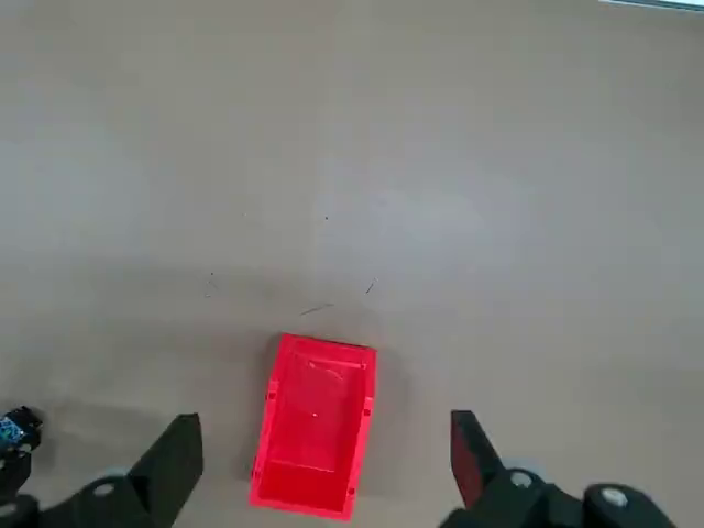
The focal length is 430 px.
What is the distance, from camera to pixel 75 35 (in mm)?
494

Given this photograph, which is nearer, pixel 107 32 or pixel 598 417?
pixel 107 32

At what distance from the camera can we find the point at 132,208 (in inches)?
19.96

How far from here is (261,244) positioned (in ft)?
1.677

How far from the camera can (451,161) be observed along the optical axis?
1.663 ft

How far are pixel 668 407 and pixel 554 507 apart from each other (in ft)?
1.879

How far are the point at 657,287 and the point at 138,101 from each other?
0.666 meters

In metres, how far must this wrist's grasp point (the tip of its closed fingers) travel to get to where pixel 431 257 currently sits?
0.378

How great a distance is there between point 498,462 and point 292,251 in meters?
0.424

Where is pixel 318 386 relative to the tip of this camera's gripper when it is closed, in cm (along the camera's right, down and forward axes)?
(-3.4, 9.2, 36.2)

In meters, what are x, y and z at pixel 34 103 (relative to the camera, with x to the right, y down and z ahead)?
(-0.376, -0.191, 0.498)

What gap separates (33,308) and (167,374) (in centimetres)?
18.1

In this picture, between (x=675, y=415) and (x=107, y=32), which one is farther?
(x=675, y=415)

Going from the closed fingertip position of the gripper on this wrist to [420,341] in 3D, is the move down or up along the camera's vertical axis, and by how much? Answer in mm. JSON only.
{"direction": "down", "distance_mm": 38}

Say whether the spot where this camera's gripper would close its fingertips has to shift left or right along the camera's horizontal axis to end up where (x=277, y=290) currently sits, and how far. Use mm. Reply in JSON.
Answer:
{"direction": "left", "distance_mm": 83}

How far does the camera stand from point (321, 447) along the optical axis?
524mm

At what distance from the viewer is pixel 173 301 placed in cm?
51.5

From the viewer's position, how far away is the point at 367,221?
1.675 ft

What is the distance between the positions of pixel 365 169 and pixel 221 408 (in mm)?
341

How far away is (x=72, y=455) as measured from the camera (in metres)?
0.525

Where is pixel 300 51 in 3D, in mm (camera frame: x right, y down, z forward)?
(-62, -252, 497)

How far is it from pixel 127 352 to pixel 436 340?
0.378 metres

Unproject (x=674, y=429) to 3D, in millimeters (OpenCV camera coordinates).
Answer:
(403, 205, 530)

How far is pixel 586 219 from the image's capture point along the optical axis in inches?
20.19
